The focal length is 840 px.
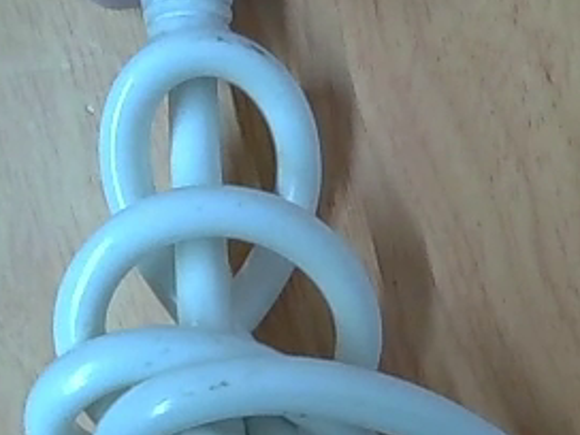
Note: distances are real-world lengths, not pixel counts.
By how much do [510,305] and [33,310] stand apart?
0.264 feet

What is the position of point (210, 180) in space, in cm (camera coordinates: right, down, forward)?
(-1.1, -0.5, 11.8)

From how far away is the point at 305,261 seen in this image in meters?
0.11

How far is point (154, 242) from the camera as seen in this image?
0.11m

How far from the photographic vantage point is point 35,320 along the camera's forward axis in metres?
0.15

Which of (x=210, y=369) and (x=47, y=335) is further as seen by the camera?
(x=47, y=335)

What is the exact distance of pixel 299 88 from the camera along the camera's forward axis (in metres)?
0.14

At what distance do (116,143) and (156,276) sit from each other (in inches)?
0.76

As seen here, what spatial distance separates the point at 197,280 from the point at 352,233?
0.108 feet

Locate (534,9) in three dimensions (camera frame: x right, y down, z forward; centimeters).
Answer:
(3.8, -3.2, 12.8)

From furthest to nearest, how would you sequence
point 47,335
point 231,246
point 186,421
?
point 47,335 → point 231,246 → point 186,421

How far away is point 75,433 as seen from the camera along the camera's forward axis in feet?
0.35

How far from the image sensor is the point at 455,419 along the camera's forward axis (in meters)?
0.10

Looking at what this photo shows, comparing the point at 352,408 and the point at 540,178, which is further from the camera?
the point at 540,178

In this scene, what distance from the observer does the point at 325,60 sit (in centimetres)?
13.6

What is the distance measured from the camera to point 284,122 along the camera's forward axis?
12.4 centimetres

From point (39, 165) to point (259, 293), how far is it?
0.05 meters

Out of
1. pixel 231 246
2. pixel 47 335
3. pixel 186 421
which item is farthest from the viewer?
pixel 47 335

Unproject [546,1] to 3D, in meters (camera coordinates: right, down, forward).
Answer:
(0.039, -0.033, 0.128)

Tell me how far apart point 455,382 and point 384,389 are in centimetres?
3.1

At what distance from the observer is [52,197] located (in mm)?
147

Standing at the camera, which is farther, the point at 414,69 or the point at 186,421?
the point at 414,69
